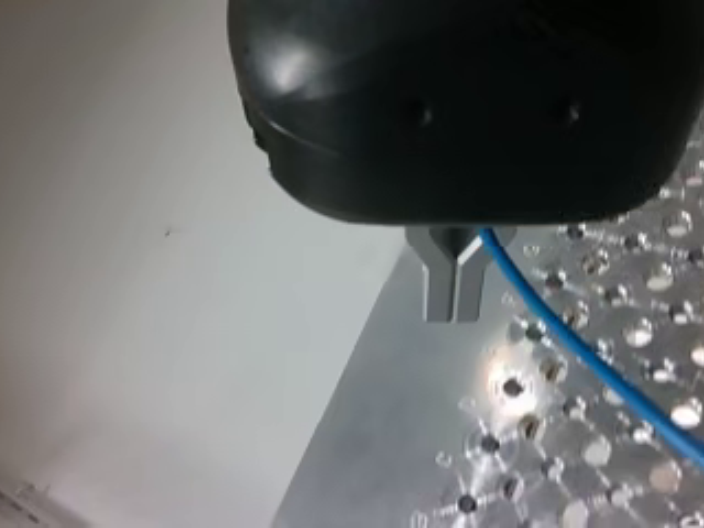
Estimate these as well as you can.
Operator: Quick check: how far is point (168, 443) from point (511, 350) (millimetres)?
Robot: My estimate is 1031mm.
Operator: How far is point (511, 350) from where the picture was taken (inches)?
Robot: Roughly 9in from the viewpoint.
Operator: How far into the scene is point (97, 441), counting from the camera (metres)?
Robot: It's about 1.21m away.
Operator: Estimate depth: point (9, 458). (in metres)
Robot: That's 1.27m.
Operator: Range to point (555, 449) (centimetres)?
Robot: Its depth is about 20cm.
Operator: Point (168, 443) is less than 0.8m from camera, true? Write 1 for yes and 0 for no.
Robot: 0
